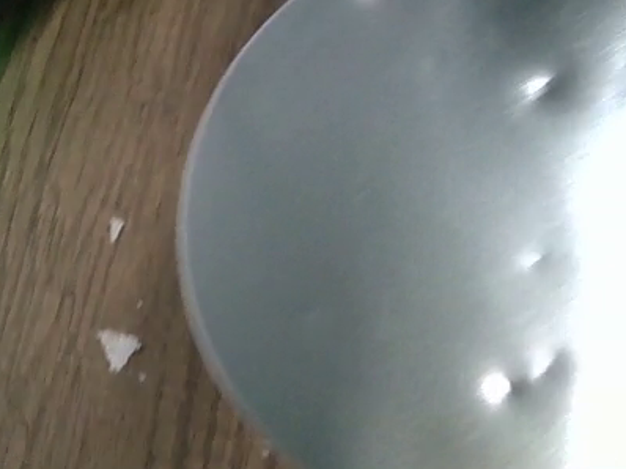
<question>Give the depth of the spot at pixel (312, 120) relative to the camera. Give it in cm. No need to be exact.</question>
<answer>The camera is 9 centimeters from the spot at pixel (312, 120).</answer>
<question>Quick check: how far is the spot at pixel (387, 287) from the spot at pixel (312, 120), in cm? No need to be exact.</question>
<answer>roughly 3 centimeters</answer>
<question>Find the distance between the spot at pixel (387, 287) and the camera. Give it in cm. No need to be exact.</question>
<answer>That's 8 centimeters.</answer>
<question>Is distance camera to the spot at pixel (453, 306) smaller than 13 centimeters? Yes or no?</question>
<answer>Yes</answer>
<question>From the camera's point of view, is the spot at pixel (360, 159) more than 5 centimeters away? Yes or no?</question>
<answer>Yes</answer>
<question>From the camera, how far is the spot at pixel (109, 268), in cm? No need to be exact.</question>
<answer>21 centimeters from the camera.</answer>
